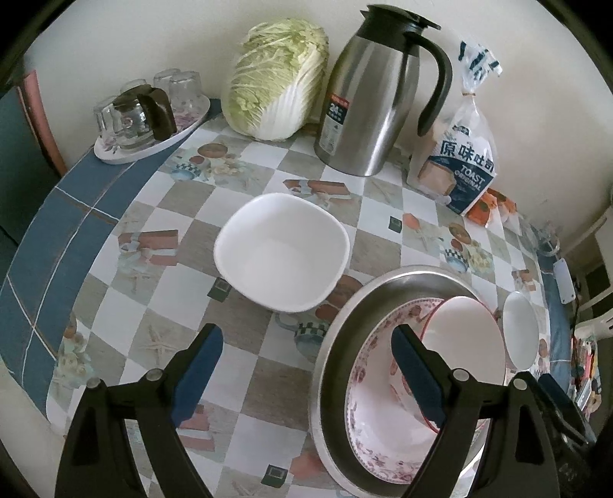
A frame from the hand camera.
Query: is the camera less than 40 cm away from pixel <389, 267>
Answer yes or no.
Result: Yes
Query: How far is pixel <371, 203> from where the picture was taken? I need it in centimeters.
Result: Maybe 32.5 cm.
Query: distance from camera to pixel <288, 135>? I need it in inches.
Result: Approximately 13.4 in.
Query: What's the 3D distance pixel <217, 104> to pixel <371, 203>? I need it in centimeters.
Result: Around 40.7 cm, point to point.
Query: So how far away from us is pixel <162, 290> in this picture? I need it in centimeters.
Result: I'd estimate 22.2 cm.
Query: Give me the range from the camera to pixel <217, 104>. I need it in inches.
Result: Pixel <217, 104> sits about 16.2 in away.
